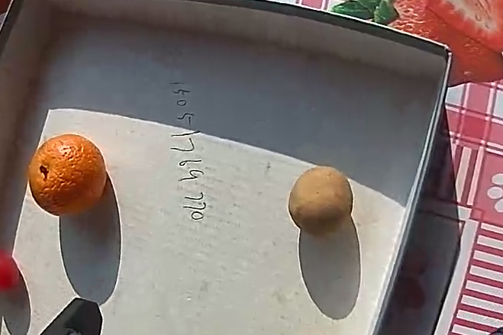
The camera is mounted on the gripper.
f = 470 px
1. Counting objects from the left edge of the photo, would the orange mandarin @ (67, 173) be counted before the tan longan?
Yes
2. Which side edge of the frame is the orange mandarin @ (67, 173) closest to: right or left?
Left
